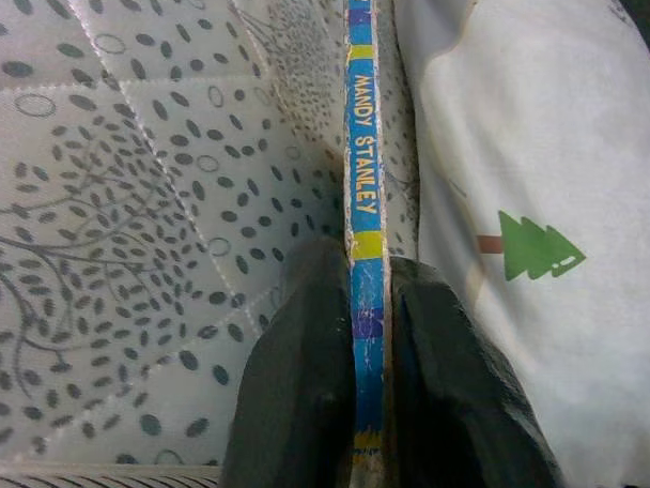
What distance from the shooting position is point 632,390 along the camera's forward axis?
0.208 m

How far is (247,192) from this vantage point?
0.188 m

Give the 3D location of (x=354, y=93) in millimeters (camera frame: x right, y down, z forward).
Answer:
(7, -38, 109)

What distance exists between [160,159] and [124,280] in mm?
49

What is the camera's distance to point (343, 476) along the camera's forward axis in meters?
0.061

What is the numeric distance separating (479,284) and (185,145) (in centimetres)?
17.8

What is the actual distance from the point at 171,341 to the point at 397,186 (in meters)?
0.206

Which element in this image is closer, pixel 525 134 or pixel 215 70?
pixel 215 70

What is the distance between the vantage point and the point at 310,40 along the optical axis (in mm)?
272

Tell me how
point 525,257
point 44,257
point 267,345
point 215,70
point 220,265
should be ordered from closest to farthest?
point 267,345 < point 44,257 < point 220,265 < point 215,70 < point 525,257

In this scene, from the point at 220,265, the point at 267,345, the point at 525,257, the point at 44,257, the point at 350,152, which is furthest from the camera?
the point at 525,257

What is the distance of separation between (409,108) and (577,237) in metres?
0.184

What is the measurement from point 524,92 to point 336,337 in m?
0.266

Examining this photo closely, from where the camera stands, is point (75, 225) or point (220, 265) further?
point (220, 265)

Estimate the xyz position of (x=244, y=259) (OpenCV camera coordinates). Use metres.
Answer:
(-0.033, 0.006, 0.175)

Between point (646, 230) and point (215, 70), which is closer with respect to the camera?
point (215, 70)

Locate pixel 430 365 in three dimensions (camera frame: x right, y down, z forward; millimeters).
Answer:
(15, 17, 60)

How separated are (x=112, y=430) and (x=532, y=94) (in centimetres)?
28.1

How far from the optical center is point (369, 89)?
0.357ft

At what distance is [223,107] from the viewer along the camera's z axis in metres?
0.193

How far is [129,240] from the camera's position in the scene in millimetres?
142

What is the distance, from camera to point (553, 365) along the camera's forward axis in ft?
0.706

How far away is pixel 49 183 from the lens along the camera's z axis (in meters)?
0.129
